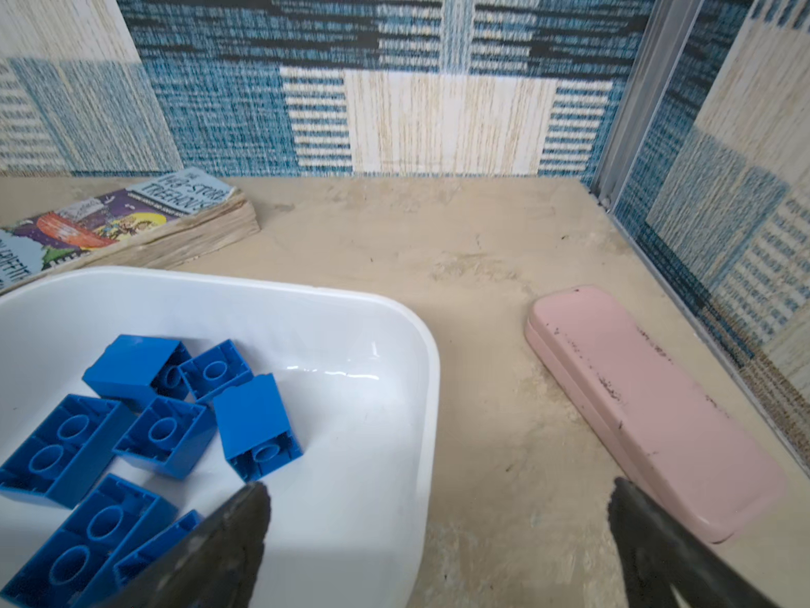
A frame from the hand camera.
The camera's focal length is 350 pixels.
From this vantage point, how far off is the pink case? 19.5 cm
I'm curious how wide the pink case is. 7.3 cm
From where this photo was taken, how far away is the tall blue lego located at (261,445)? 18.5 cm
